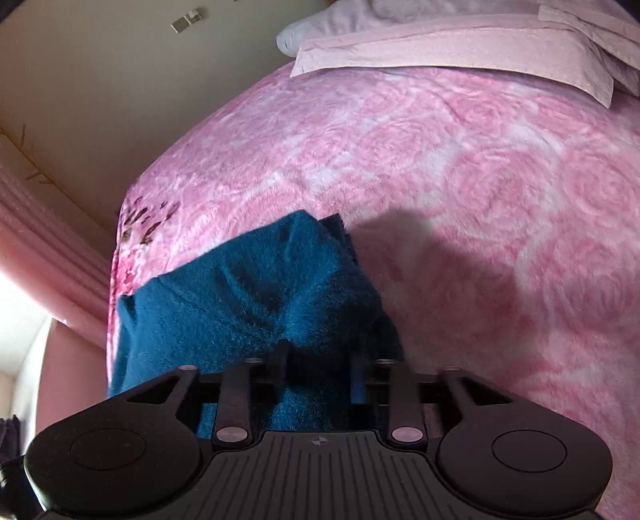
the depth at the spot at (369, 298)? A rough figure will do. Spell it out.
six inches
Which is farther from the spot the photo was taken from, the spot at (469, 195) or the spot at (334, 335)?
the spot at (469, 195)
i need the depth for the spot at (339, 299)
A rough figure will do. Spell it out.
six inches
Which is at a greater distance from the camera, the spot at (489, 441) or the spot at (100, 177)?
the spot at (100, 177)
Depth reading at the spot at (152, 65)? A rough figure will do. Spell it out.
forty-six inches
Distance between the spot at (489, 441) and the spot at (469, 195) please
A rough figure will do. Spell it out.
ten inches
how far the spot at (369, 298) from the spot at (152, 65)
A rough figure will do. Spell it out.
seventy-four inches
